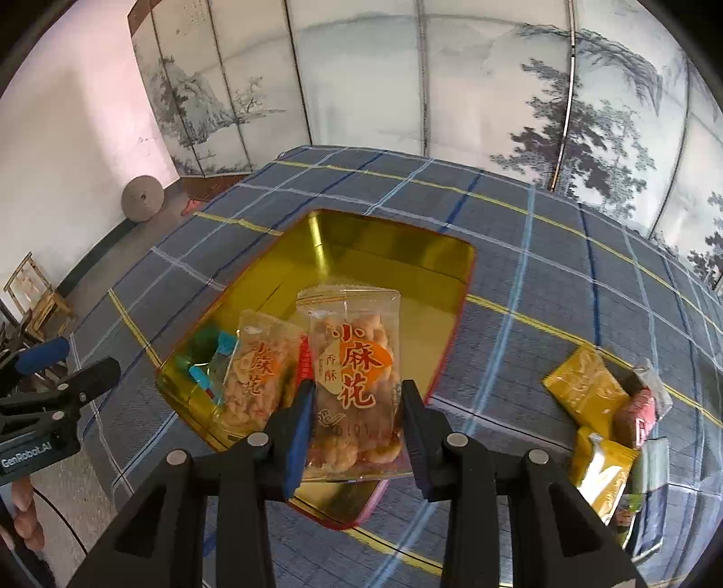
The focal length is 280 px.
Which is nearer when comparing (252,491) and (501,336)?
(252,491)

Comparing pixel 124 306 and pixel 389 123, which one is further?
pixel 389 123

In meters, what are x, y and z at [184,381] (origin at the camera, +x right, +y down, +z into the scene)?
(-0.141, 0.056, 0.191)

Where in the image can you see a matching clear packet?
(258,380)

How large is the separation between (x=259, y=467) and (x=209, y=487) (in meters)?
0.02

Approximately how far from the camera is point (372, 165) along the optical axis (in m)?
0.47

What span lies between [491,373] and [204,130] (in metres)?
1.84

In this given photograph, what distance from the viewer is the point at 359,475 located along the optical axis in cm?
10.0

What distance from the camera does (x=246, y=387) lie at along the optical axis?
176 mm

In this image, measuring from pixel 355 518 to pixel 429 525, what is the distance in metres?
0.07

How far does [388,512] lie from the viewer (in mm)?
142

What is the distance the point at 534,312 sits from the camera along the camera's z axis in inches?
8.95

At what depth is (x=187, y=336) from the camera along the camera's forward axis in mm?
187

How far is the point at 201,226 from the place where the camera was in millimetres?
396

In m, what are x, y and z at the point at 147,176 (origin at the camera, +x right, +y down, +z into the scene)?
(-1.999, -1.308, 1.864)

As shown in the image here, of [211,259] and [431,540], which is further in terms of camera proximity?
[211,259]

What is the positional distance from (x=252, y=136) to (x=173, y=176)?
1.86 metres

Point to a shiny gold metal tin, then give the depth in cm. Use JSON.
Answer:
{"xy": [398, 253], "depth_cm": 27.5}

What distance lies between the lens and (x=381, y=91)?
76.2 centimetres
